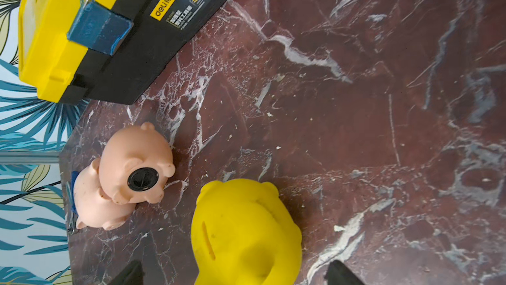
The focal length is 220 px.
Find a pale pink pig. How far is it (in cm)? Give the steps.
Position in the image: (94, 205)
Opposite edges: (76, 178), (115, 228)
Size in the image = sqrt((115 - 76)^2 + (228 - 178)^2) = 63 px
Physical size: about 10.6 cm
Depth = focal length * physical size / size in the image = 220 * 10.6 / 63 = 37.0 cm
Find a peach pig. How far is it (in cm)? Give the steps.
Position in the image: (138, 159)
Opposite edges: (98, 173), (172, 158)
Size in the image = sqrt((172 - 98)^2 + (173 - 158)^2) = 76 px
Physical size: about 10.7 cm
Depth = focal length * physical size / size in the image = 220 * 10.7 / 76 = 31.0 cm
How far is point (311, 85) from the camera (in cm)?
24.8
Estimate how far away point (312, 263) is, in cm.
23.7
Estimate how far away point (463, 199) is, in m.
0.171
